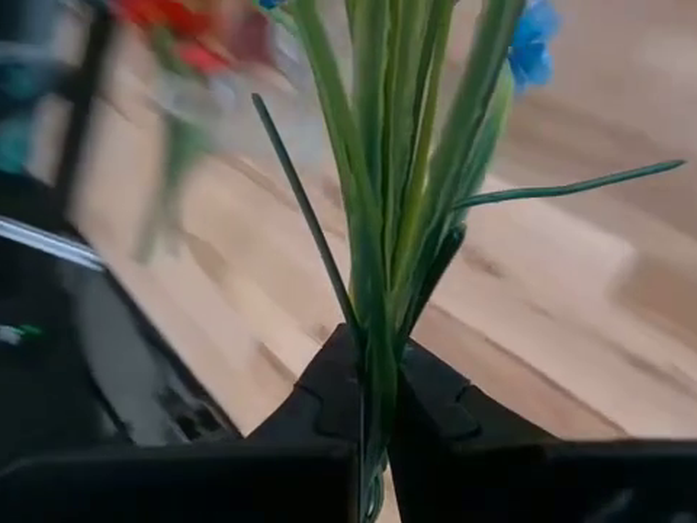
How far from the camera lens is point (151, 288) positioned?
22.01 inches

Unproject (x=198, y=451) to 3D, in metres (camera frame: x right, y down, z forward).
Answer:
(-0.011, 0.014, 0.035)

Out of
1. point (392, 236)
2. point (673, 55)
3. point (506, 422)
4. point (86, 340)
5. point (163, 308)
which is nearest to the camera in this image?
point (506, 422)

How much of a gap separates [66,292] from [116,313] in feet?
0.61

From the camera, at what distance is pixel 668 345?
25.5cm

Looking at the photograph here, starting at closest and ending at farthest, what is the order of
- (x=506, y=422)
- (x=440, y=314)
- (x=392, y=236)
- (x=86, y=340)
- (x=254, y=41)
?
1. (x=506, y=422)
2. (x=392, y=236)
3. (x=440, y=314)
4. (x=254, y=41)
5. (x=86, y=340)

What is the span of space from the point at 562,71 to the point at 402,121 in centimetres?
24.6

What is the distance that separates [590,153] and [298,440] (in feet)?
0.91

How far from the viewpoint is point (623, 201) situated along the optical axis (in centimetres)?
26.7

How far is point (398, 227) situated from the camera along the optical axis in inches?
3.59

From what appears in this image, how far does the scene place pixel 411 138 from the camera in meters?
0.09

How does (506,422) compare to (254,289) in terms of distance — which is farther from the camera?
(254,289)

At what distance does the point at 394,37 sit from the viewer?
0.274 feet

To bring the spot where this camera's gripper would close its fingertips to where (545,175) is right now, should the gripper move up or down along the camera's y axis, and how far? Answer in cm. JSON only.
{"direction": "up", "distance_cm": 7.1}

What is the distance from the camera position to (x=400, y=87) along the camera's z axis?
0.09 metres

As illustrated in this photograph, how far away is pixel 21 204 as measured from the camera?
0.65 metres

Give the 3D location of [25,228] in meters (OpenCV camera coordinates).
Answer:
(-0.445, -0.045, 0.629)

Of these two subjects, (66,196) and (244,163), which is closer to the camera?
(244,163)

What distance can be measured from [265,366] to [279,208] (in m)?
0.15

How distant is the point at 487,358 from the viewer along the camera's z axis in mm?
314

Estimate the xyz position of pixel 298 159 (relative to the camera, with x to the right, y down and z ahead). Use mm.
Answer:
(-44, -90, 413)

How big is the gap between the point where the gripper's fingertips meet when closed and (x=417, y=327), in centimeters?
24.2

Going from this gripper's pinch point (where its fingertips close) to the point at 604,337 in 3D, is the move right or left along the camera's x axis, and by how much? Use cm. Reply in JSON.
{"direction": "right", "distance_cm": 13.9}

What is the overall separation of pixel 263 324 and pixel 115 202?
1.051 ft

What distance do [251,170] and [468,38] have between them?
227mm

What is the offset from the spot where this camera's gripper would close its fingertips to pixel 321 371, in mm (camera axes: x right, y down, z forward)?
(-12, 0, -30)
